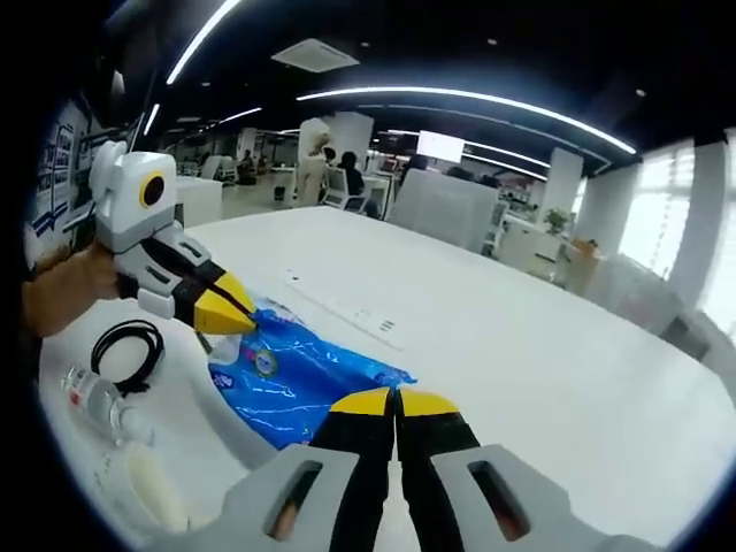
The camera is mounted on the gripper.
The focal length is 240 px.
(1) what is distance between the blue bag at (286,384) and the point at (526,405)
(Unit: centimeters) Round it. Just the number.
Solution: 28
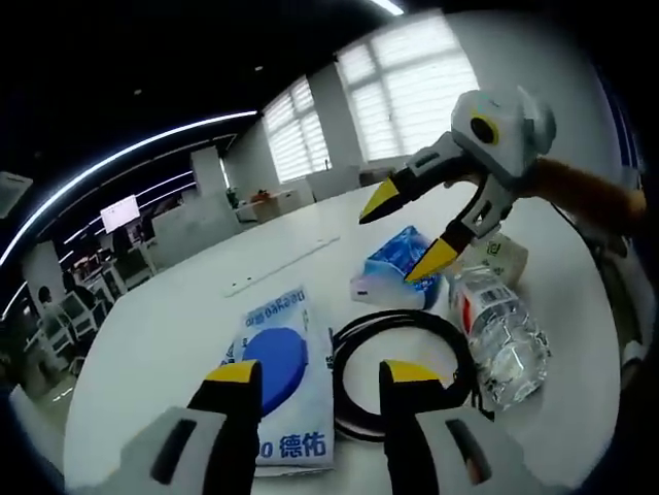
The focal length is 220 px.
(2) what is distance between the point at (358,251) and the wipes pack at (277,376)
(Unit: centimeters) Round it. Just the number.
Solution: 31
